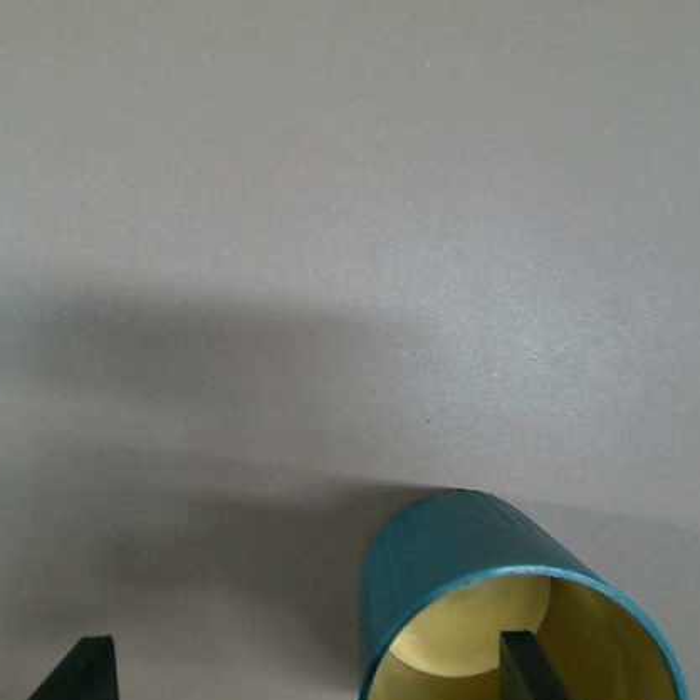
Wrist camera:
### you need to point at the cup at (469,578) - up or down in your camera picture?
up

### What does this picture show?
A cup-like object, blue outside and yellow inside, lies on its side on a plain grey surface, with two dark gripper fingers at the bottom edge and one of them reaching into its opening.

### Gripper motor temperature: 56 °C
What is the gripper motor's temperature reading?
The gripper motor reads 56 °C.

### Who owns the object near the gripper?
I can't tell who owns it from the photo.

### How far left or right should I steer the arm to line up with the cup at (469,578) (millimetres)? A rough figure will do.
right 40 mm

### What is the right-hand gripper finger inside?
It is inside the opening of the blue and yellow cup.

